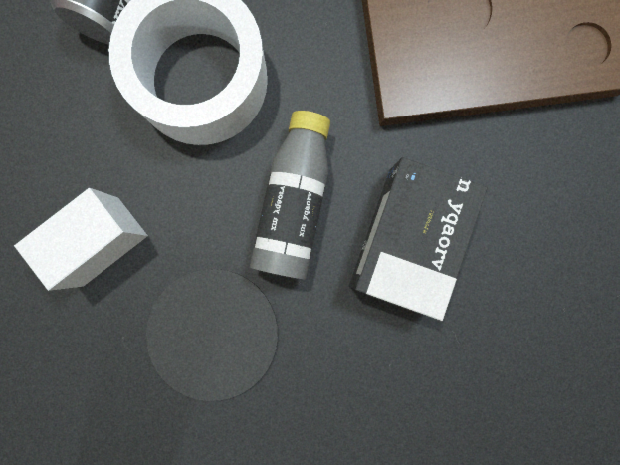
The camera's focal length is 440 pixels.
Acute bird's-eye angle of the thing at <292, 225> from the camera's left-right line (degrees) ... 78 degrees
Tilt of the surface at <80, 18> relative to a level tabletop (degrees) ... 90 degrees
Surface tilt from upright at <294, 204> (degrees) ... 84 degrees
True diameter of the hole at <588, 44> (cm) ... 4 centimeters
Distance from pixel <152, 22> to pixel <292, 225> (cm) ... 18 centimeters
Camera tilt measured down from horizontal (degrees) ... 86 degrees
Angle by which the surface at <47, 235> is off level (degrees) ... 0 degrees
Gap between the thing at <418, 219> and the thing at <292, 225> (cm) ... 3 centimeters
